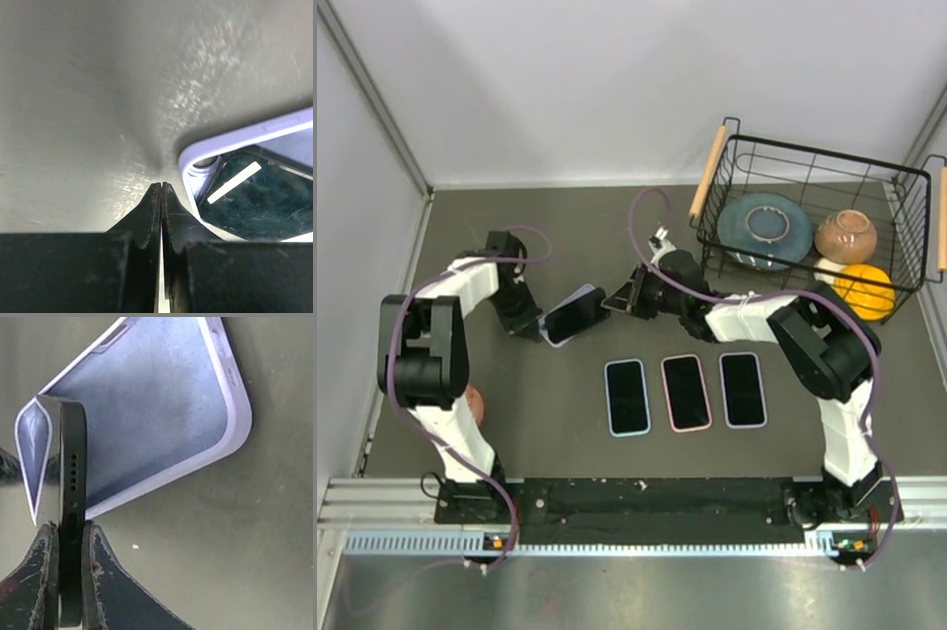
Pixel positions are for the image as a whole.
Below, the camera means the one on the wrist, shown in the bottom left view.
- dist the black phone at column 71, row 459 to the lavender phone case at column 168, row 384?
Options: 7.5 inches | 3.5 inches
- 3.5 inches
- When you look at this picture and think about how far things are from the camera, which would you say is nearer, the surface at column 69, row 376 or the lavender phone case at column 168, row 384?
Options: the surface at column 69, row 376 | the lavender phone case at column 168, row 384
- the lavender phone case at column 168, row 384
- Depth of the black phone at column 71, row 459 from the viewer?
Options: 4.9 inches | 3.1 inches
- 4.9 inches
- How far away does the surface at column 52, row 340 sit from the point where this was shot?
Options: 10.9 inches | 21.1 inches | 5.7 inches
- 10.9 inches
- Any idea how far the surface at column 210, row 432 is from the surface at column 135, row 462?
Options: 1.0 inches | 0.6 inches | 1.7 inches | 0.3 inches
- 1.7 inches
- The surface at column 170, row 462 and the surface at column 52, row 340: distance?
Options: 2.5 inches | 4.8 inches | 9.6 inches
- 4.8 inches
- Report the point-to-point distance between the surface at column 69, row 376 and the surface at column 195, row 462.
Options: 0.8 inches | 3.7 inches | 1.7 inches
- 3.7 inches
- So how far away from us is the surface at column 210, row 432 in this picture?
Options: 7.5 inches | 4.2 inches
- 7.5 inches
